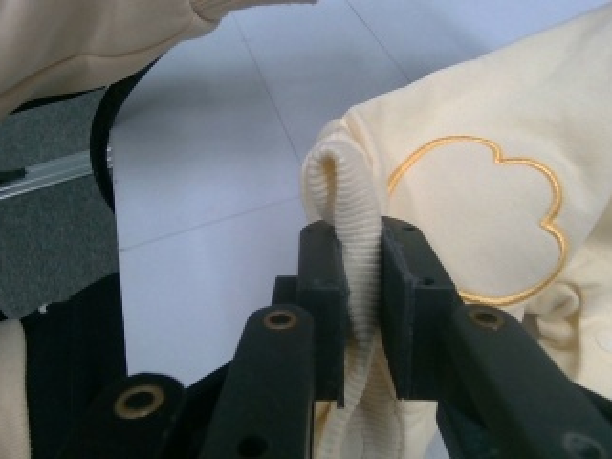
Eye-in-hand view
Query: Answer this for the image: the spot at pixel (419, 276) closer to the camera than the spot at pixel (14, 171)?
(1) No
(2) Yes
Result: 2
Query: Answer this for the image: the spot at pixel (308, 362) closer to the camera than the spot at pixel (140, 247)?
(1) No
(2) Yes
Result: 2
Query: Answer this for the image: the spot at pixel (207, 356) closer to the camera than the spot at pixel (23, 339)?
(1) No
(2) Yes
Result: 2
